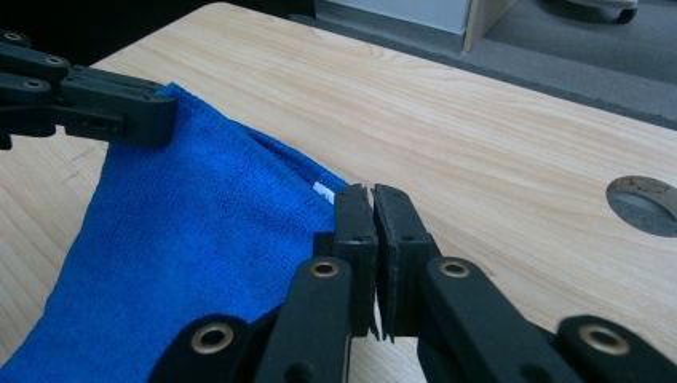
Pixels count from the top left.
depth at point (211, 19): 46.2 centimeters
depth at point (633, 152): 25.5 centimeters
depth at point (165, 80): 37.8 centimeters
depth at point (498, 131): 28.1 centimeters
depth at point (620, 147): 25.9 centimeters
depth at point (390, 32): 155.9 centimeters
